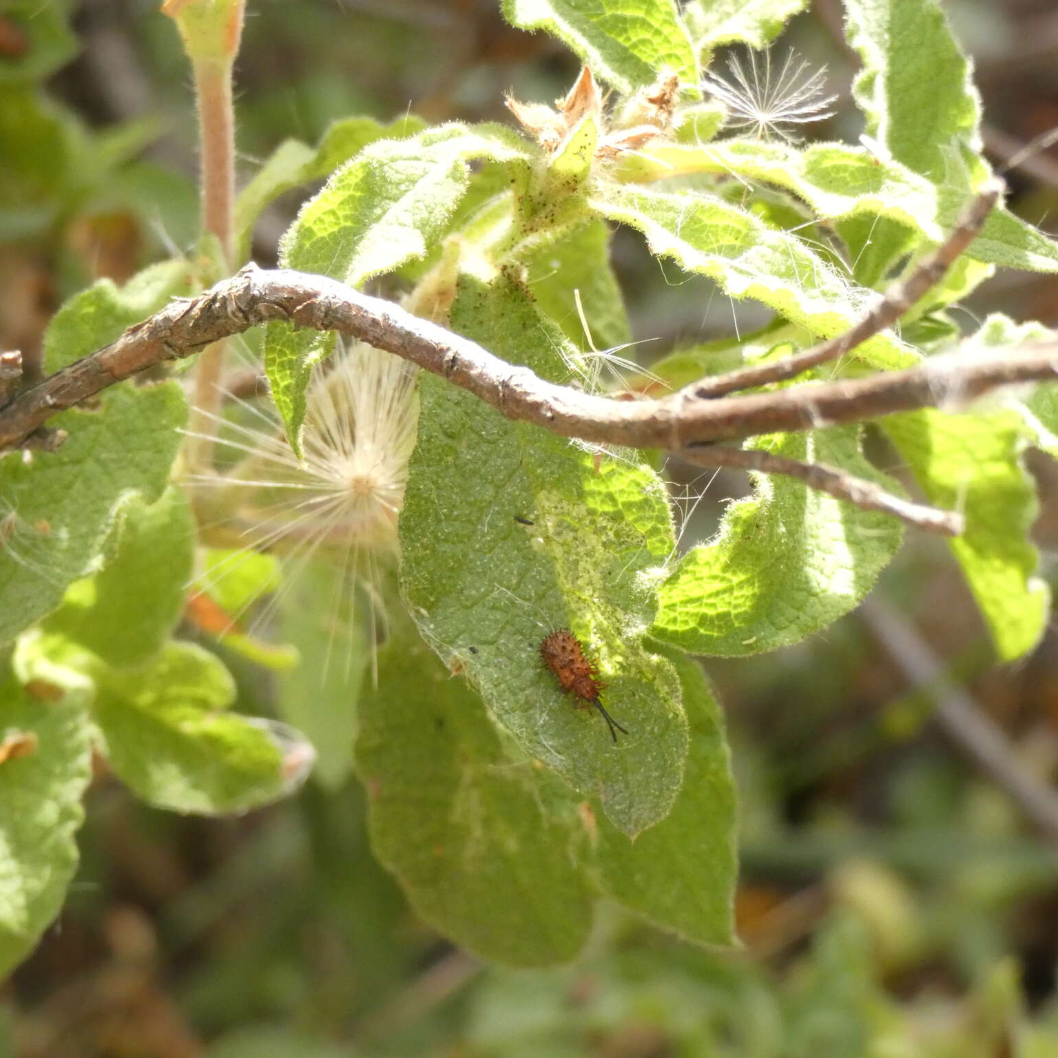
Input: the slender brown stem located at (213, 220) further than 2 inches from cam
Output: Yes
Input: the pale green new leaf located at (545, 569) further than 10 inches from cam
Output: No
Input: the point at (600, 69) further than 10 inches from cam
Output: No
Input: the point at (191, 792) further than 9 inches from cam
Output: No
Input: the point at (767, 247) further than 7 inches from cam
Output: No
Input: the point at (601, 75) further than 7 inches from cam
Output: No
